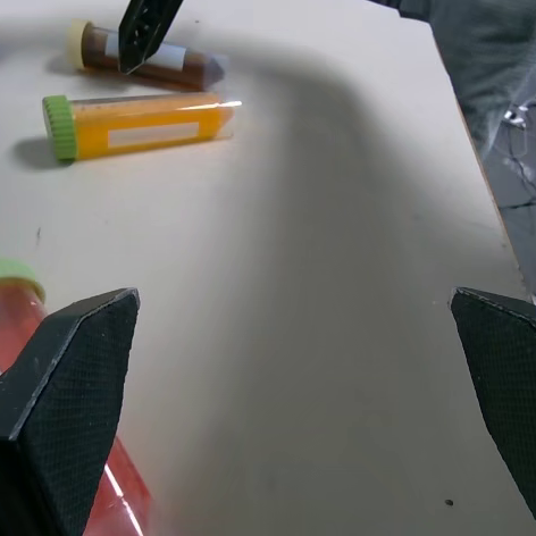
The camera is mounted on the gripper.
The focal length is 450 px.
1. Width across the green cap near x=57, y=107, please. Answer in m.
0.014 m
2. At what distance from the camera does the green cap near x=57, y=107 appear, in m?
0.233 m
